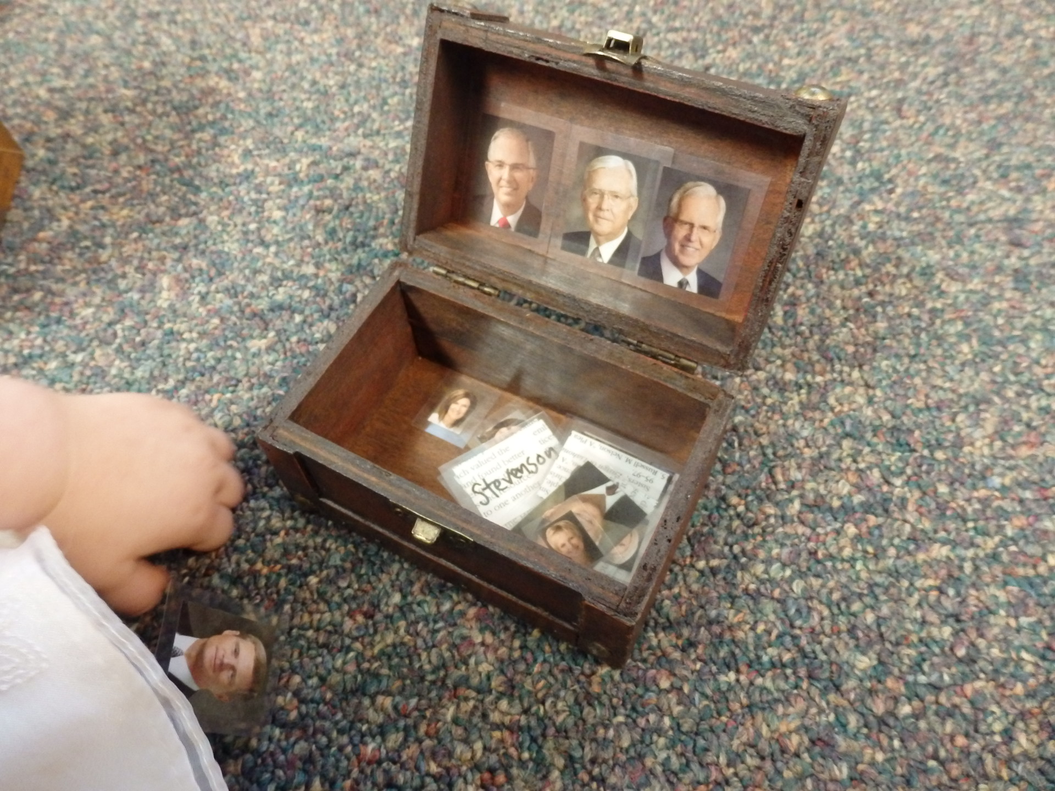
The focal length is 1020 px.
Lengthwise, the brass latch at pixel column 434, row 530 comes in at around 1.0 inches.
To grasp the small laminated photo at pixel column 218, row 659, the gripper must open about 1.5 inches.
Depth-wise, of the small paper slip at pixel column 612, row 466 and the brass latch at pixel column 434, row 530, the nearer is the brass latch.
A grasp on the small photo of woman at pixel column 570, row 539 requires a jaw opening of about 0.9 inches.
